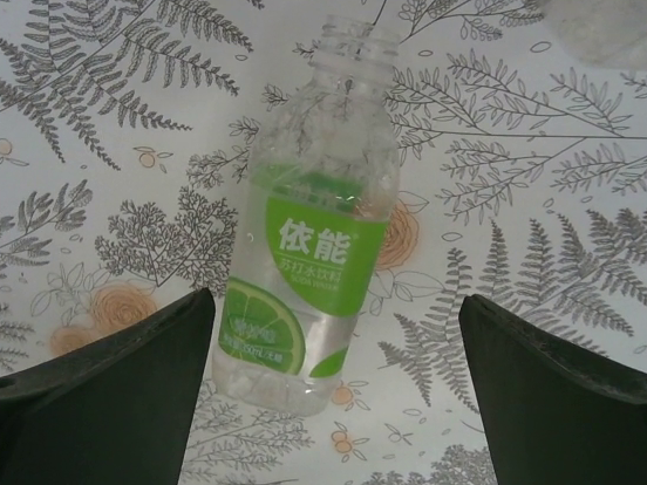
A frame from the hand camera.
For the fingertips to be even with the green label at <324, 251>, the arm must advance 0.026 metres.
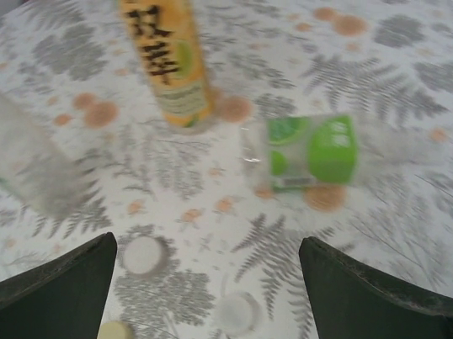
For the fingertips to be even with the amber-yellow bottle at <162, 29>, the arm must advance 0.198 metres.
